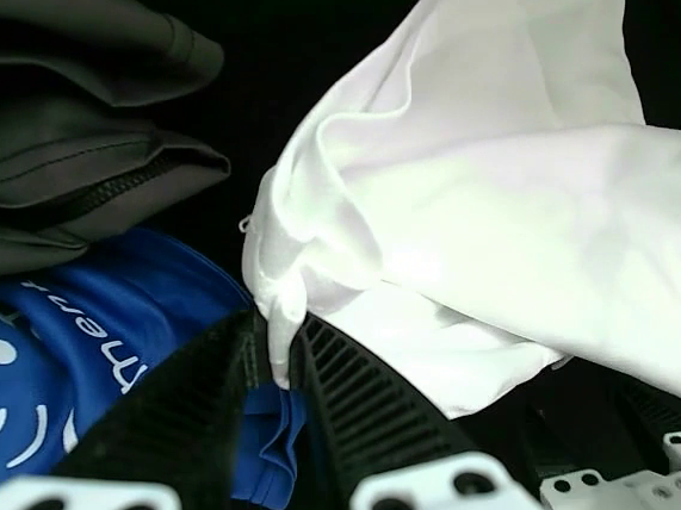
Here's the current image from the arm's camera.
Question: how far between pixel x=227, y=305 and the blue printed shirt @ x=62, y=373
A. 0.042 m
B. 0.066 m
Answer: B

Question: For this image, determine the depth of the blue printed shirt @ x=62, y=373.
A. 0.093 m
B. 0.184 m
Answer: B

Question: For this image, is the camera closer to pixel x=152, y=61 or not, when compared with pixel x=161, y=256?
A. Yes
B. No
Answer: A

Question: Figure out whether pixel x=178, y=89 or pixel x=227, y=305 is nearer the camera.
A. pixel x=227, y=305
B. pixel x=178, y=89
Answer: B

Question: How far into the scene is the grey shirt @ x=62, y=123, counting from the camera?
A. 0.116 m
B. 0.171 m
Answer: B

Question: Measure the grey shirt @ x=62, y=123 to pixel x=178, y=89, straight line.
A. 0.039 m
B. 0.084 m
C. 0.396 m
D. 0.183 m
Answer: A

Question: Tell me the distance from the viewpoint to pixel x=88, y=191.
A. 0.175 m
B. 0.048 m
C. 0.113 m
D. 0.074 m
Answer: A

Question: Looking at this photo, what's the depth of pixel x=38, y=378?
A. 0.088 m
B. 0.179 m
C. 0.043 m
Answer: B

